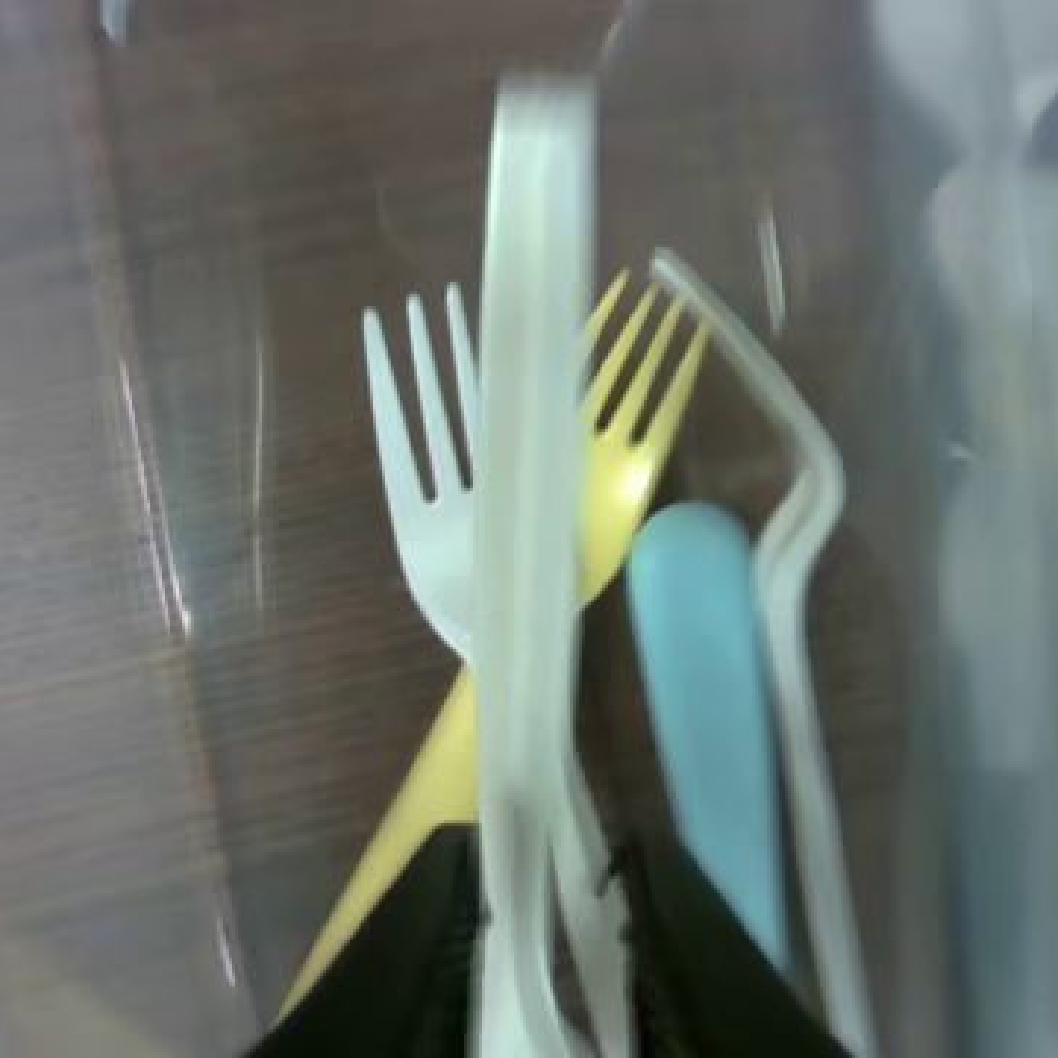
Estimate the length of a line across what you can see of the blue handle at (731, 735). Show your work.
True size ≈ 2.0 cm
Edge pixels: (658, 746), (772, 730)
Size in the image = √((772 − 658)² + (746 − 730)²) = 115 px
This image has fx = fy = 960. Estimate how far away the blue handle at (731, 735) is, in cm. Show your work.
Depth = focal length × true size / size in the image = 960 × 2.0 / 115 = 16.7 cm
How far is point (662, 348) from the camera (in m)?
0.161
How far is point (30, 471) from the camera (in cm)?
16.1
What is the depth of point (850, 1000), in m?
0.177
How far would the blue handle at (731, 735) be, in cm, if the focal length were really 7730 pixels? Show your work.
Depth = focal length × true size / size in the image = 7730 × 2.0 / 115 = 134.4 cm
